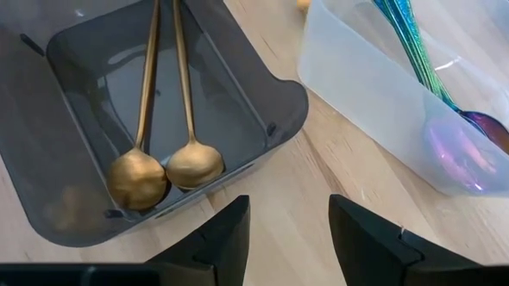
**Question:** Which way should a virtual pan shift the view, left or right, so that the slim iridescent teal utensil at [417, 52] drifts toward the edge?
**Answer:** left

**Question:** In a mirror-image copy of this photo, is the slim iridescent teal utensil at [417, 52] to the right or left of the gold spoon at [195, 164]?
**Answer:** left

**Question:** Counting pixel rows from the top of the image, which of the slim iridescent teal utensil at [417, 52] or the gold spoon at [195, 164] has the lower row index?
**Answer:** the slim iridescent teal utensil

